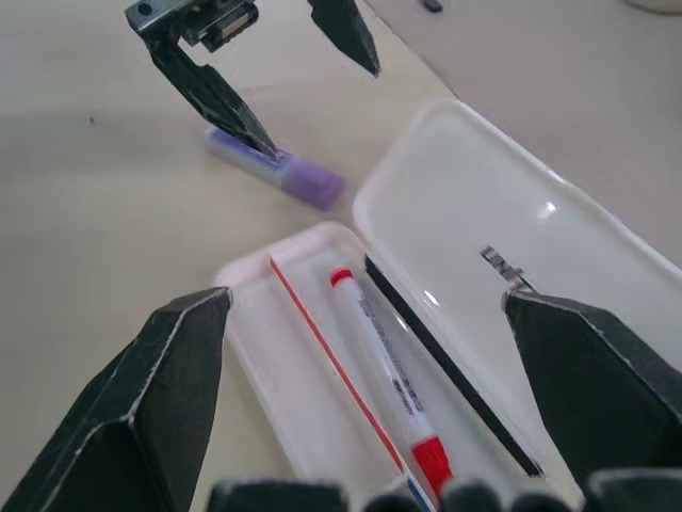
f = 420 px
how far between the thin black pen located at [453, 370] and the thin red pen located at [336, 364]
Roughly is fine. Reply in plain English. Between the thin black pen located at [453, 370] and the thin red pen located at [336, 364], the distance is 6 cm.
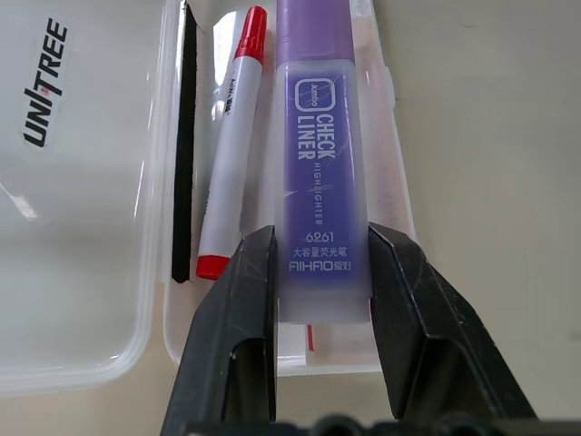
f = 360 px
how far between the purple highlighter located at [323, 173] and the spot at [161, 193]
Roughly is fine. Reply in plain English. Between the purple highlighter located at [323, 173] and the spot at [161, 193], the distance is 9 cm.
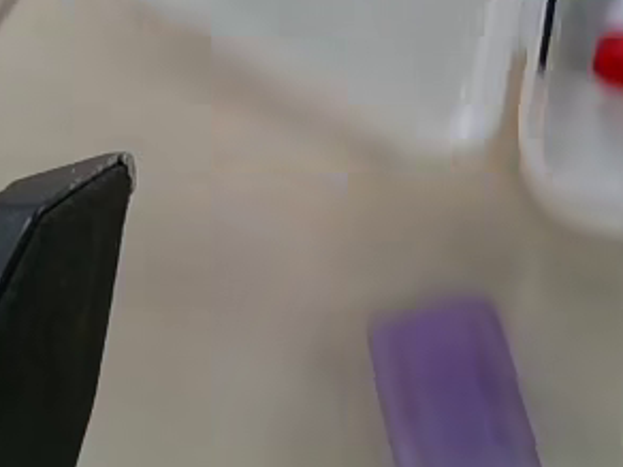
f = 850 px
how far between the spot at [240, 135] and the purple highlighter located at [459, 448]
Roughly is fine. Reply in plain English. Between the spot at [240, 135] and the purple highlighter located at [459, 448], the distance is 9 cm.
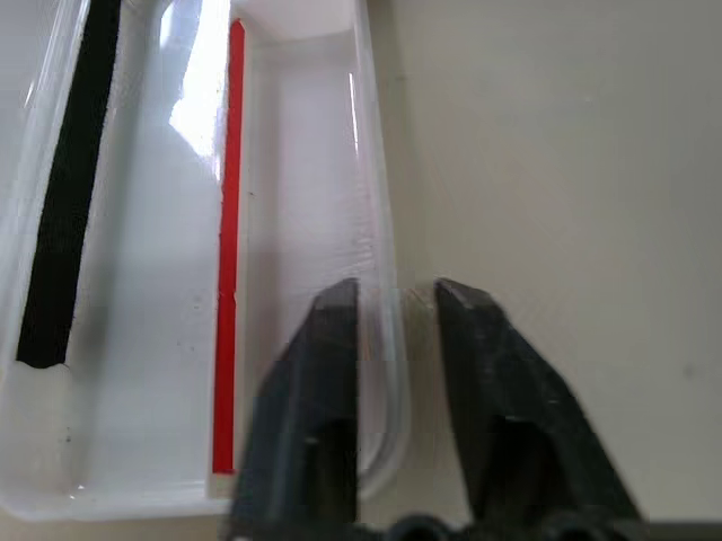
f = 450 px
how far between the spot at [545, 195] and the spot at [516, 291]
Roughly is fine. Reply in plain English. Between the spot at [545, 195] and the spot at [516, 291], the distance is 3 cm.
